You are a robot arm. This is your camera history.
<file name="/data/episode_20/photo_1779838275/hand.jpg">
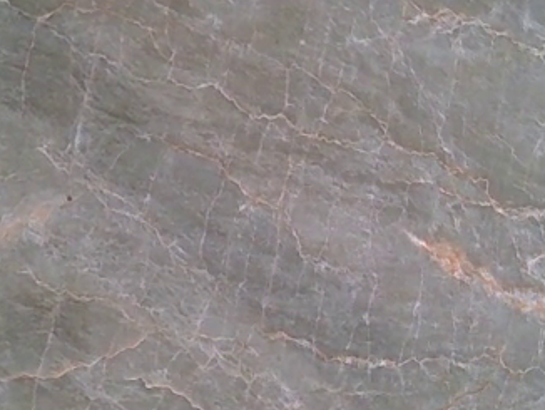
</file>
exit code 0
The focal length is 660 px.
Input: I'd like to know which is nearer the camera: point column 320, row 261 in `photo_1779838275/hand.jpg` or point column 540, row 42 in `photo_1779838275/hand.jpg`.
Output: point column 320, row 261 in `photo_1779838275/hand.jpg`
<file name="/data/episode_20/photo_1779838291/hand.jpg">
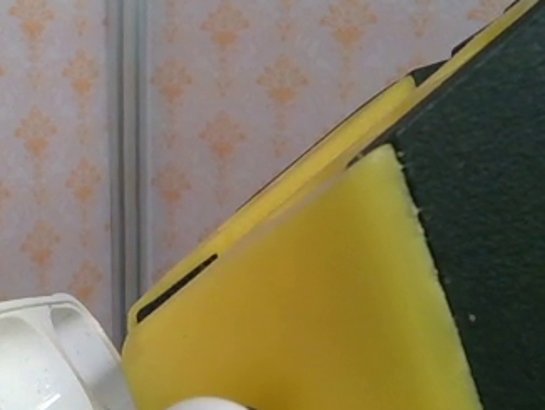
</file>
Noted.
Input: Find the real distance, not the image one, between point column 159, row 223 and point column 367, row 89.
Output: 11.9 inches
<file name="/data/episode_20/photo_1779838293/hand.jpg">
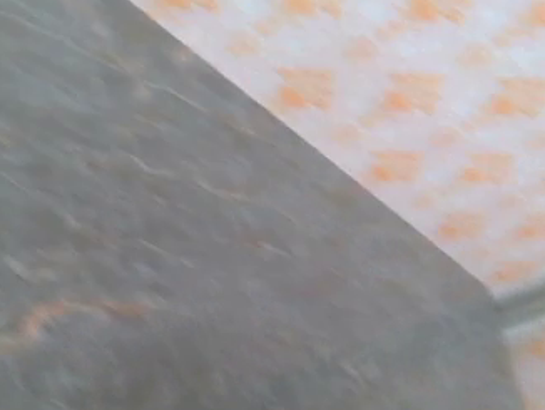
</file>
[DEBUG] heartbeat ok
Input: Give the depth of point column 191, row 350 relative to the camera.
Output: 14.4 inches
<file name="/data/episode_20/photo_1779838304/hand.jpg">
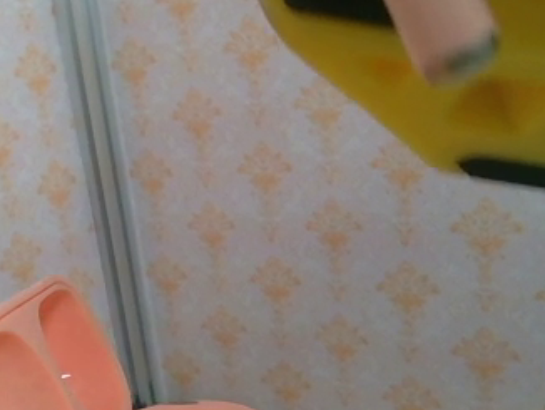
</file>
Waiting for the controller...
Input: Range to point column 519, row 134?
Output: 3.1 inches
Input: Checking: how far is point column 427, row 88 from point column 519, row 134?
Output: 0.6 inches
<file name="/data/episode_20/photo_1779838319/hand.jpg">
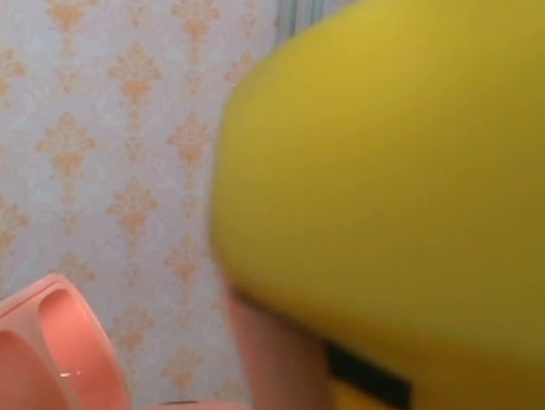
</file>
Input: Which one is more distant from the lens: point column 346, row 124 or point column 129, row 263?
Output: point column 129, row 263
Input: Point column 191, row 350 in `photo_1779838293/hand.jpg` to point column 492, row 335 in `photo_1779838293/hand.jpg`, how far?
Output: 21.0 inches
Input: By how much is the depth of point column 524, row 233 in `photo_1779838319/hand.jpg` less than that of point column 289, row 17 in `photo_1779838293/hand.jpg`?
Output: 19.1 inches
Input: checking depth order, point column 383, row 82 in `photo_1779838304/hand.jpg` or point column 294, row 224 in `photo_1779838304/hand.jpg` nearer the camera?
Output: point column 383, row 82 in `photo_1779838304/hand.jpg`
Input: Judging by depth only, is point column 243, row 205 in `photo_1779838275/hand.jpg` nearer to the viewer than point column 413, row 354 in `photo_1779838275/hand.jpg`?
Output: yes
